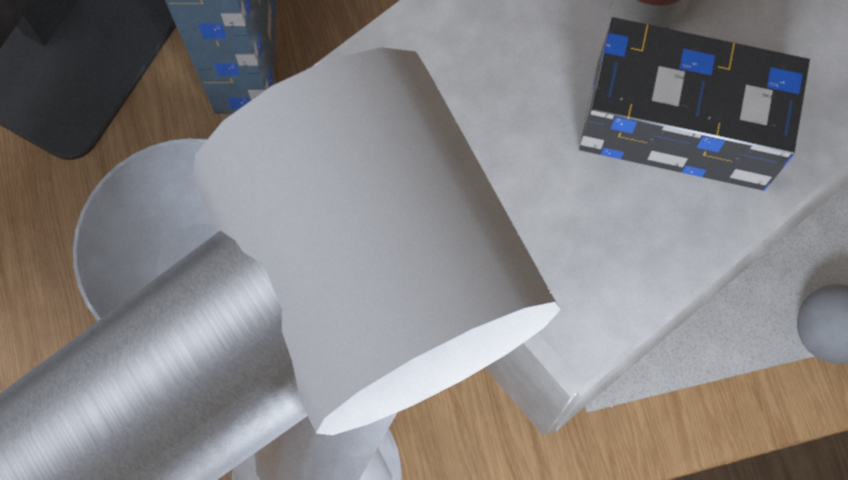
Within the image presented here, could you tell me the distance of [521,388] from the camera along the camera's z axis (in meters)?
1.006

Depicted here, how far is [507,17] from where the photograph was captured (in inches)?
37.19

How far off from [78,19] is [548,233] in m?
0.527

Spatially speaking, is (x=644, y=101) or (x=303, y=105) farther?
(x=644, y=101)

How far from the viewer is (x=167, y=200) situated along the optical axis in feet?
3.661

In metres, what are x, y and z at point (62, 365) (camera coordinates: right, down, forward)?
(-0.141, 0.049, 0.494)

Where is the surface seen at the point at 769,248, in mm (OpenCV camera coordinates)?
(300, 7, 1103)

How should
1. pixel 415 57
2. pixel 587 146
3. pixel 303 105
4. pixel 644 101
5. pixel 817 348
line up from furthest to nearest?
1. pixel 817 348
2. pixel 587 146
3. pixel 644 101
4. pixel 415 57
5. pixel 303 105

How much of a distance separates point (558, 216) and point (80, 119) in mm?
479

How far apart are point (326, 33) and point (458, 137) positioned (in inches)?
28.05

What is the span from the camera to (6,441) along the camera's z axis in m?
0.489

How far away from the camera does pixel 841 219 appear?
1124 millimetres

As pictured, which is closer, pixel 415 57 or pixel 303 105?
pixel 303 105

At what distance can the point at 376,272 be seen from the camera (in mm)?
446

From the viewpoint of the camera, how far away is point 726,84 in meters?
0.845

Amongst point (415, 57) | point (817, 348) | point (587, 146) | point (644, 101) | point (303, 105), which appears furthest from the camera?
point (817, 348)

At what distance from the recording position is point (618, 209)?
2.965ft

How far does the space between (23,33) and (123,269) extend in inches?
9.72

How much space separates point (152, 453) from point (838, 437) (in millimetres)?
1688

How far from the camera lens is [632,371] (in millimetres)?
1088

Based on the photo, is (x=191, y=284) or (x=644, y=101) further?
(x=644, y=101)

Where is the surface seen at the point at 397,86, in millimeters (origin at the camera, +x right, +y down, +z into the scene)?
(-10, -57, 475)

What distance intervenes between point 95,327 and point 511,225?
169 millimetres
